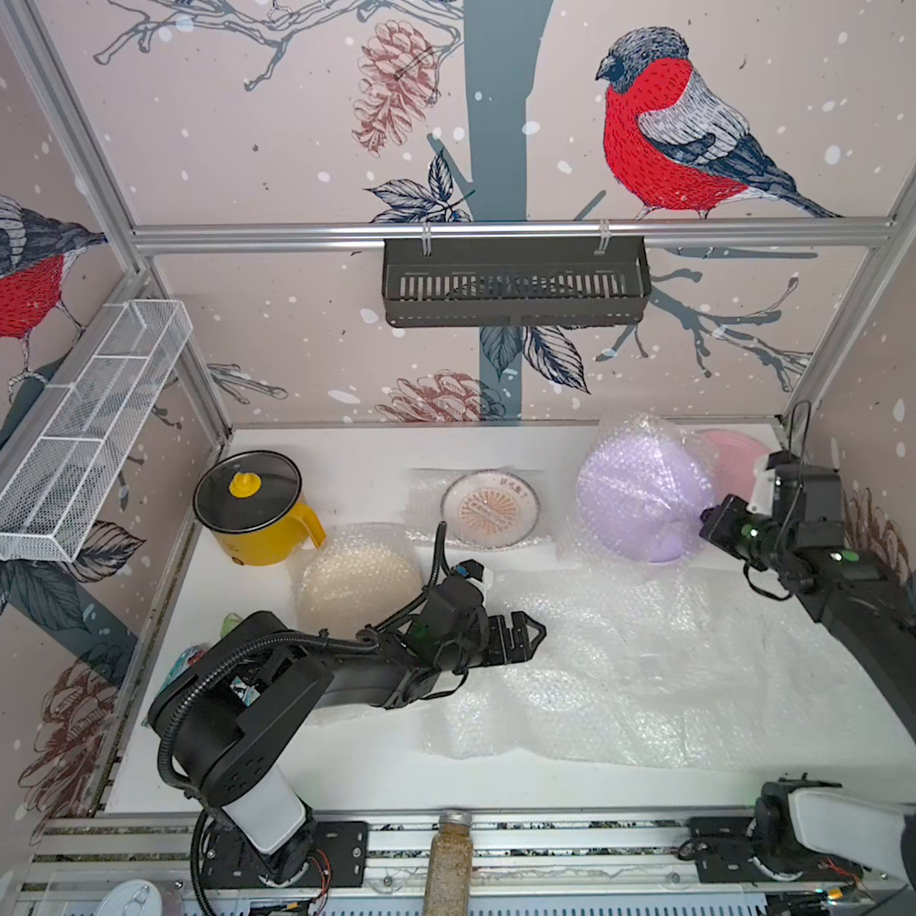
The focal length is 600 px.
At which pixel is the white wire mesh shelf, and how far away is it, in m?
(49, 512), 0.707 m
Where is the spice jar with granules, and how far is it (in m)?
(450, 855), 0.705 m
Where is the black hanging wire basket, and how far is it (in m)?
(447, 284), 1.082 m
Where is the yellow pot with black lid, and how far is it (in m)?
(249, 500), 0.953 m
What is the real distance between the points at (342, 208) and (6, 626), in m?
0.73
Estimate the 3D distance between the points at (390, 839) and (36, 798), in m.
0.45
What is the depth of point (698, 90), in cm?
82.7
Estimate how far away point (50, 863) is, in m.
0.75
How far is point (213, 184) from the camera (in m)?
0.91
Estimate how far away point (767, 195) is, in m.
0.93
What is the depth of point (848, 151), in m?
0.88
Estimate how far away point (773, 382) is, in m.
1.20
